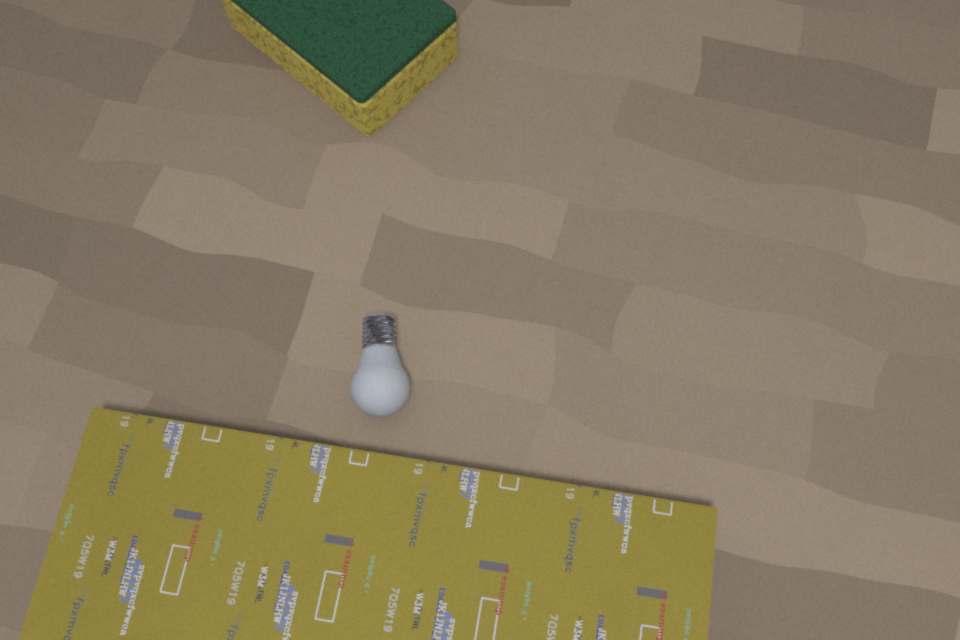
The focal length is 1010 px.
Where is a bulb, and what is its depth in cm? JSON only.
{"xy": [380, 369], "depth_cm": 38.7}
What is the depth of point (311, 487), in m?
0.367
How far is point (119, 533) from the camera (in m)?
0.361
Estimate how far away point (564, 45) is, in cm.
46.8
